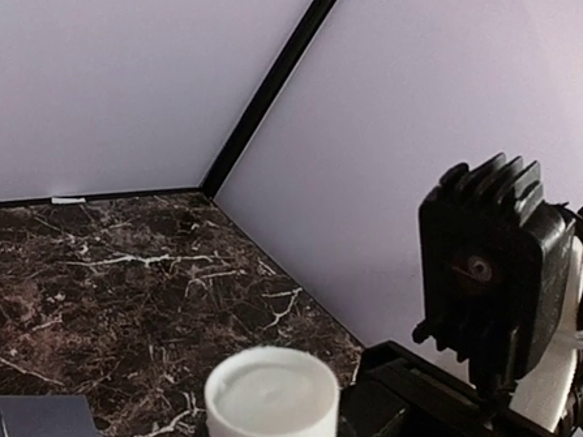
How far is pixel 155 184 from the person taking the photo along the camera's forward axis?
85.6 cm

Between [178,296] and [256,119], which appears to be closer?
[178,296]

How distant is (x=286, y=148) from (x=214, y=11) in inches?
13.41

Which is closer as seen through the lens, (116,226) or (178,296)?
(178,296)

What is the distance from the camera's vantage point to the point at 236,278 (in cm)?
74.8

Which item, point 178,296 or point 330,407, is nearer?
point 330,407

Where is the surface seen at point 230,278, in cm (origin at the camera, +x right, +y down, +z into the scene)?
(-10.1, 10.0, 73.6)

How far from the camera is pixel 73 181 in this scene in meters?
0.671

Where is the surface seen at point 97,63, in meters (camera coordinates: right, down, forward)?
(-0.268, -0.215, 0.555)

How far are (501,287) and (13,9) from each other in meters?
0.537

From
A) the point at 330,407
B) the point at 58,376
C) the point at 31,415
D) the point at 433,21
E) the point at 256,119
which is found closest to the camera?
the point at 330,407

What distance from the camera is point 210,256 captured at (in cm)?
75.8

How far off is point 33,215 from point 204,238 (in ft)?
1.019

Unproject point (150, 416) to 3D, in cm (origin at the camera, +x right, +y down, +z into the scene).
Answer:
(-14.7, 21.3, 43.0)

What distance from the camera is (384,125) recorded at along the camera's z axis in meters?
0.817

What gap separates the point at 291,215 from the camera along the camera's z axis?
3.058 feet

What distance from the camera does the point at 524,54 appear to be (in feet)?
2.213

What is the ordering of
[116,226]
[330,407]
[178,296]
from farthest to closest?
[116,226]
[178,296]
[330,407]

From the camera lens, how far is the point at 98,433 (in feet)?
1.228

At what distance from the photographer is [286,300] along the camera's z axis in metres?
0.779

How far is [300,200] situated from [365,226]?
5.86 inches

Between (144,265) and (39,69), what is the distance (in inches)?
12.36

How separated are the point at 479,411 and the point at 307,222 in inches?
30.98
